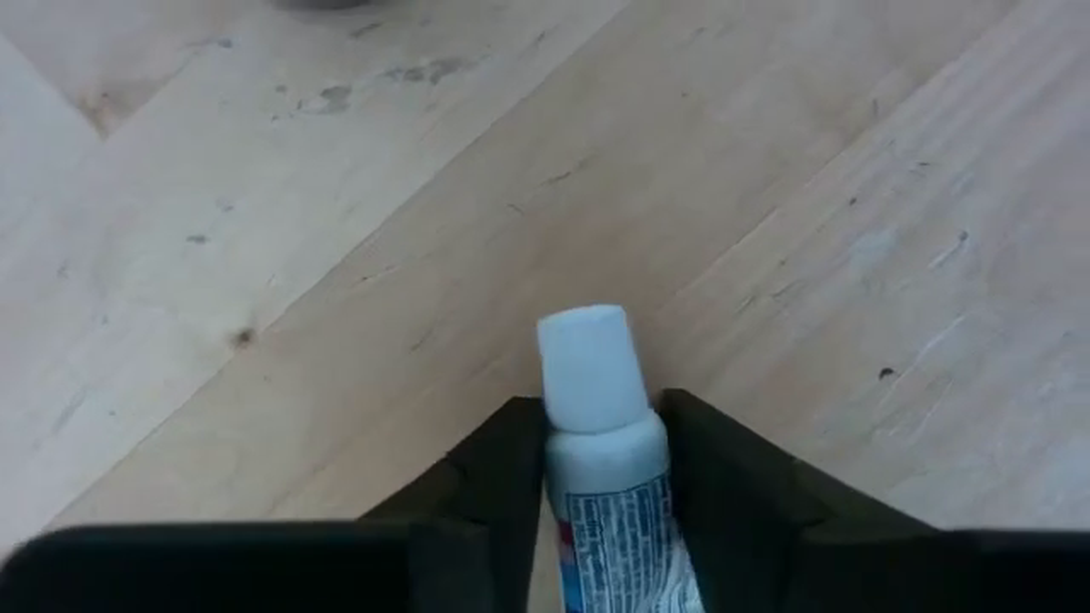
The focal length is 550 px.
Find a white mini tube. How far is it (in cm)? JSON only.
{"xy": [625, 569], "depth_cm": 8.8}
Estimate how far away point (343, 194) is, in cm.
10.7
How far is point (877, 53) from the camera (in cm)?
10.2
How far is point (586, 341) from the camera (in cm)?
9.1
